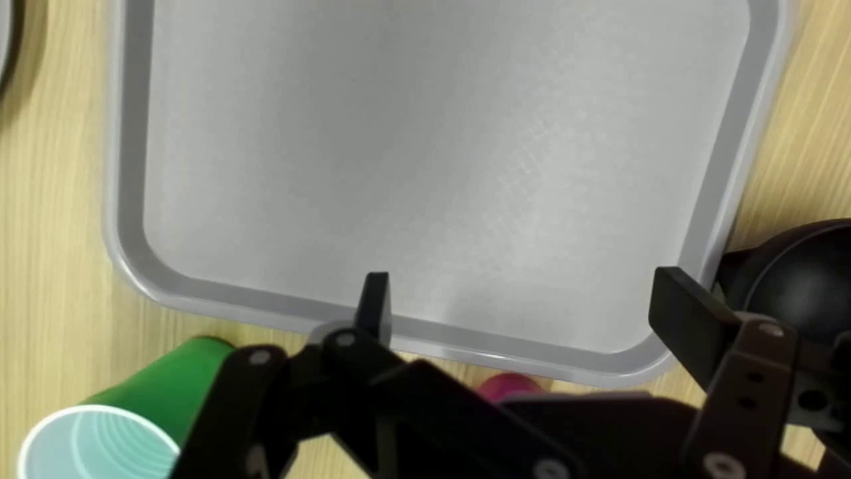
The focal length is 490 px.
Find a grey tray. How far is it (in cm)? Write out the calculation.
Position in the image: (399, 134)
Endpoints: (108, 193), (740, 193)
Size in pixels = 740 − 108 = 632 px
Physical size ≈ 41.6 cm
Distance = focal length × physical size ÷ size in pixels = 490 × 41.6 ÷ 632 = 32.3 cm
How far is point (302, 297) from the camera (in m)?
0.353
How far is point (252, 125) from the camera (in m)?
0.327
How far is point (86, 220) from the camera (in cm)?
34.6
